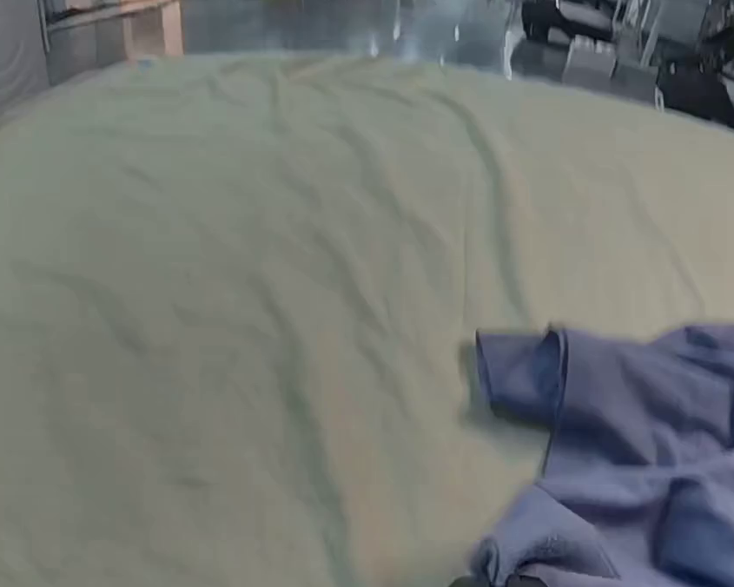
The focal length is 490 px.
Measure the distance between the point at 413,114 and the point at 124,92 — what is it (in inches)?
20.44

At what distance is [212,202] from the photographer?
0.459 m

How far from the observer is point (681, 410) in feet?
0.790

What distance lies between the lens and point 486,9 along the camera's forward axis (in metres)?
4.407

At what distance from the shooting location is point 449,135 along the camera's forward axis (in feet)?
1.902

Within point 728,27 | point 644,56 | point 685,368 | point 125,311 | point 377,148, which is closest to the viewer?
point 685,368

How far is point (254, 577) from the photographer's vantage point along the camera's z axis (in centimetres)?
20.8

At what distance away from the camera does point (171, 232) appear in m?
0.423

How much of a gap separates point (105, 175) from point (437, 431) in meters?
0.479

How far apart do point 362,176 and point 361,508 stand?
13.40 inches

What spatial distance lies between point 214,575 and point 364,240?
0.273 meters

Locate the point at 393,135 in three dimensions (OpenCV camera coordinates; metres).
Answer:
(0.025, -0.190, 0.578)

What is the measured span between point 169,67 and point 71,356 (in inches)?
29.90

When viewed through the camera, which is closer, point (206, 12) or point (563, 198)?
point (563, 198)

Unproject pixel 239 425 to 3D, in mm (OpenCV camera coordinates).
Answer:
(-76, 72, 274)

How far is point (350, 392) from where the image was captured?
0.949 feet

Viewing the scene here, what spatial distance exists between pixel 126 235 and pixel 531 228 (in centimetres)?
36.5

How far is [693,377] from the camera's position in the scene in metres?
0.251

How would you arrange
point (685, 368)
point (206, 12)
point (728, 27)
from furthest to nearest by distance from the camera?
point (206, 12) > point (728, 27) > point (685, 368)

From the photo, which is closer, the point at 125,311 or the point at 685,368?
the point at 685,368

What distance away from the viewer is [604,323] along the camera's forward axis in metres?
0.332

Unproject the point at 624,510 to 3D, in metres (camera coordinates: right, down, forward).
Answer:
(0.125, 0.107, 0.202)
